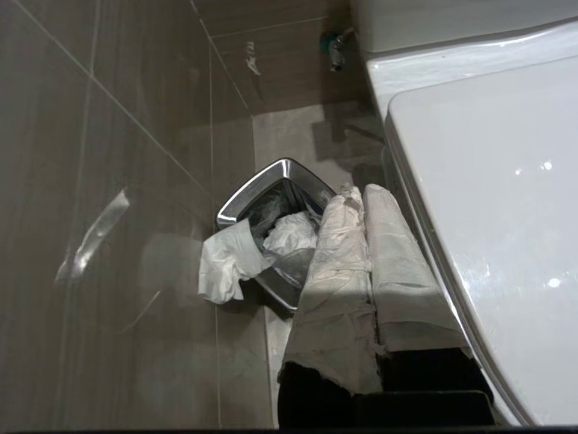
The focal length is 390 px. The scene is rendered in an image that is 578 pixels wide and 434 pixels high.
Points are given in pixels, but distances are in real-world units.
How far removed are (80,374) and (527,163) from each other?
47.4cm

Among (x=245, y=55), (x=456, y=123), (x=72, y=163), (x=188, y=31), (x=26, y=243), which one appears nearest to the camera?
(x=26, y=243)

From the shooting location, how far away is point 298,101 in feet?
3.492

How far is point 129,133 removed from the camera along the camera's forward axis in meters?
0.474

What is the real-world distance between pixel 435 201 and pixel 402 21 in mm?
244

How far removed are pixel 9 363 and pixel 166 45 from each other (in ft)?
1.632

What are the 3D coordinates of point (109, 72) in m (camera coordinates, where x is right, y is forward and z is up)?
(-0.198, 0.458, 0.161)

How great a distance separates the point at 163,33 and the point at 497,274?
1.890 feet

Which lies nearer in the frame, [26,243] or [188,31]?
[26,243]

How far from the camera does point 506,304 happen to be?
366mm

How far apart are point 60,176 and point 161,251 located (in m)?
0.169

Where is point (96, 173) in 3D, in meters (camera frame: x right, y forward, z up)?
(-0.187, 0.404, 0.043)

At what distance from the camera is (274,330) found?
0.935m

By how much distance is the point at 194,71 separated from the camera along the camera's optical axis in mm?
724

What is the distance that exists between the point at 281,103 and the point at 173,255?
657mm

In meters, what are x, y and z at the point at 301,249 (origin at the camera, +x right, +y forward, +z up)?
(0.025, 0.702, -0.060)

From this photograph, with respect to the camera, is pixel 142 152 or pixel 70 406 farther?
pixel 142 152

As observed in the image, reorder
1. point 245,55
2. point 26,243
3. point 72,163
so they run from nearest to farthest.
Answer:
point 26,243
point 72,163
point 245,55

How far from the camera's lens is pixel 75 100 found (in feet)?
1.288

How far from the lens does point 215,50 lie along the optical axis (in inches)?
34.19

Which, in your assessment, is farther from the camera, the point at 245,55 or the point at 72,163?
the point at 245,55

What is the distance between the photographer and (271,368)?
87.8 centimetres

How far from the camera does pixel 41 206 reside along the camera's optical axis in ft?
1.076
